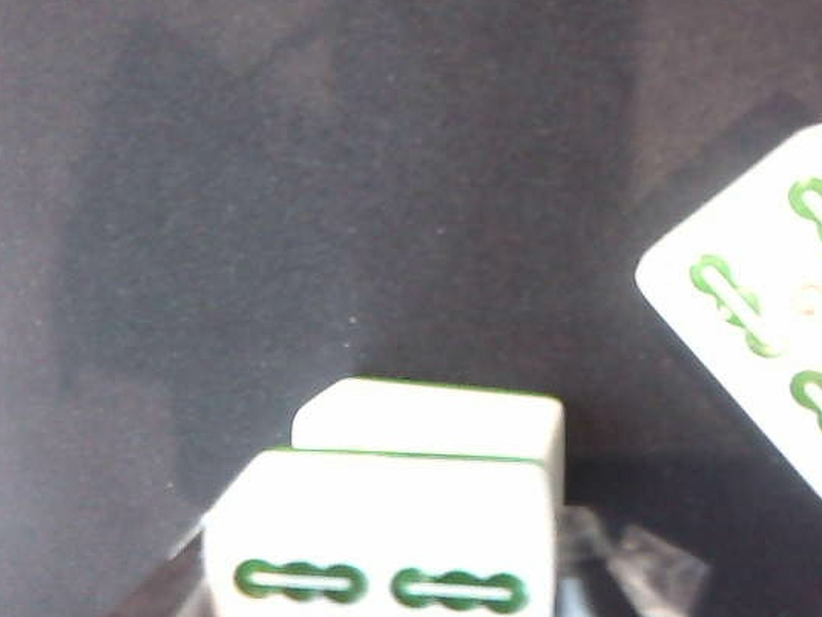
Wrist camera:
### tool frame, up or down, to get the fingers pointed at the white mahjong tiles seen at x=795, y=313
You'd move up.

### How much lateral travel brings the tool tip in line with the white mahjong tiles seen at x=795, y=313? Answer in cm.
5.5 centimetres right or so.

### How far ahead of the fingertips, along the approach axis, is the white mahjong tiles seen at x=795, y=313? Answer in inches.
It's 0.6 inches.

